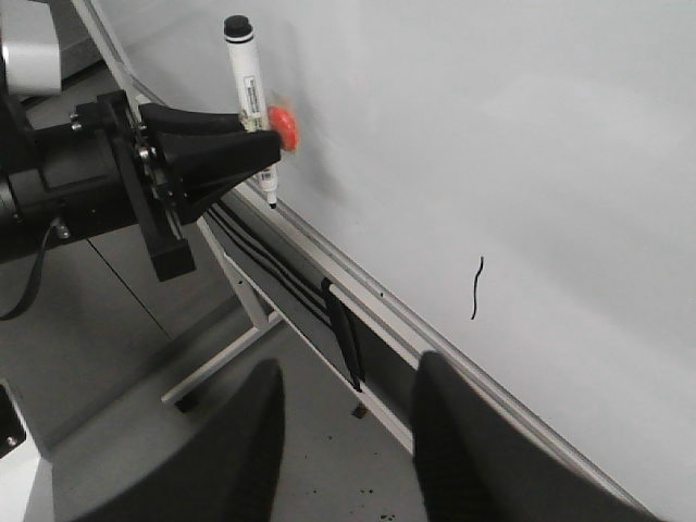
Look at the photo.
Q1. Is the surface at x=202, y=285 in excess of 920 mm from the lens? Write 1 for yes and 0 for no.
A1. 1

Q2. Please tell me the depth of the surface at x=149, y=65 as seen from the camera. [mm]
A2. The distance between the lens and the surface at x=149, y=65 is 624 mm.

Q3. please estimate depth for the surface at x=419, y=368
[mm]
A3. The camera is separated from the surface at x=419, y=368 by 115 mm.

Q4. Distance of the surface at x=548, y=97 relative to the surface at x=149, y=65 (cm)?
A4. A string stretched from the surface at x=149, y=65 to the surface at x=548, y=97 would measure 55.0 cm.

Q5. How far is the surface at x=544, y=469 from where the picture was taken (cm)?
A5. Seen from the camera, the surface at x=544, y=469 lies at a depth of 7.1 cm.

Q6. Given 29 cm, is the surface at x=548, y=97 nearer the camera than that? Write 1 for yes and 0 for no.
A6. 1

